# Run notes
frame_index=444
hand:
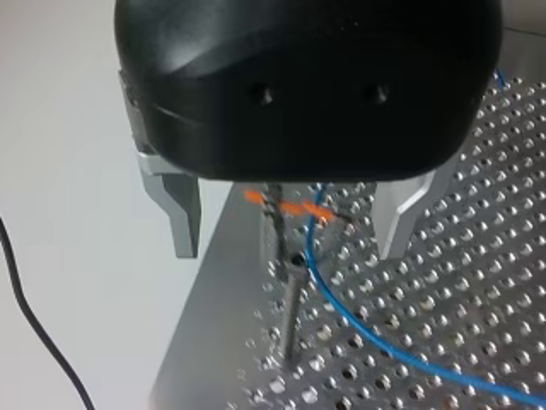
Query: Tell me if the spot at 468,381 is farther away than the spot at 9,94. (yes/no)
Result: No
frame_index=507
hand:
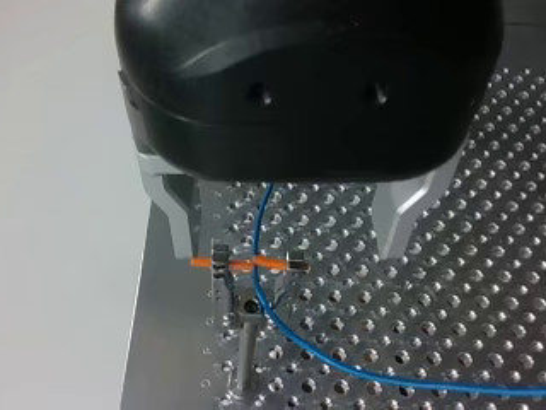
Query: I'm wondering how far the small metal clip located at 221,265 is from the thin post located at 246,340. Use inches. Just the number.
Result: 2.9
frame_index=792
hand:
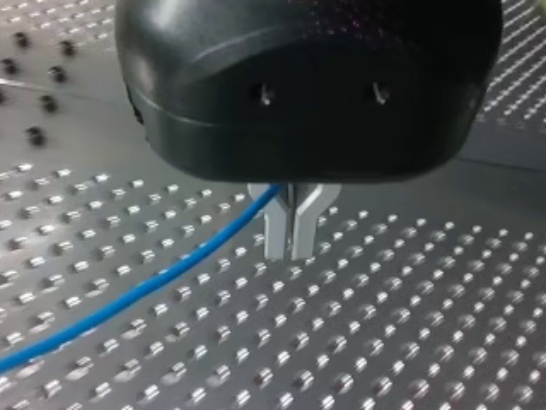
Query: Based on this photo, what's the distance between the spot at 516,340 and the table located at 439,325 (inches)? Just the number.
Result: 1.8
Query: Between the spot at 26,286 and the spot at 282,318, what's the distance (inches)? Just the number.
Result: 4.8
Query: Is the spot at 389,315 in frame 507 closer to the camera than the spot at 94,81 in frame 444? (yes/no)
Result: Yes
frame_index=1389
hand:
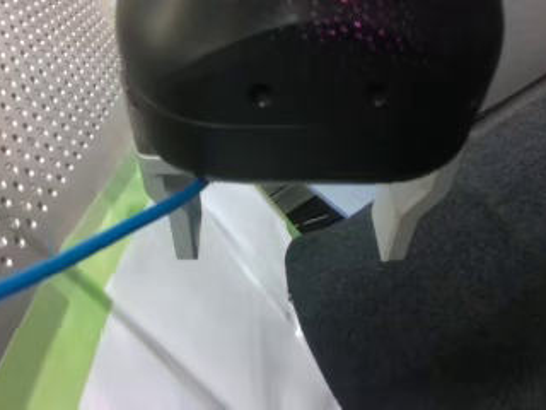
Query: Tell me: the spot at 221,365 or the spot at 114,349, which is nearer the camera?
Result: spot at 114,349
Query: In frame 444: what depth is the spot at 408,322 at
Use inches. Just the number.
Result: 13.2
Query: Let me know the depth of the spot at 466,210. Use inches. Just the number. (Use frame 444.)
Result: 15.2
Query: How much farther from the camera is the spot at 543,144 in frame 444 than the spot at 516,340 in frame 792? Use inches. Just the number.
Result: 5.2
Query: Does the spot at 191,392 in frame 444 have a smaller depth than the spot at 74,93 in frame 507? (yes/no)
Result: Yes
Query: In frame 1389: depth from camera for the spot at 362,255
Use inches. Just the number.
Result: 28.3
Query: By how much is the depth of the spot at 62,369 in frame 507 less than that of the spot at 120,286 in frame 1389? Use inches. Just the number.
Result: 2.3
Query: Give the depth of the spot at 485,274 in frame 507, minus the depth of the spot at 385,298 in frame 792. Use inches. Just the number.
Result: 3.1
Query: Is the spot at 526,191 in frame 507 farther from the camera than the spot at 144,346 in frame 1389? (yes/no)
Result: Yes
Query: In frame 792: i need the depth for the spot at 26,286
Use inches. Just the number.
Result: 9.2
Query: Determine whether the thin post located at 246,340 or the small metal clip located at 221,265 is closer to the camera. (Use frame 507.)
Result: small metal clip
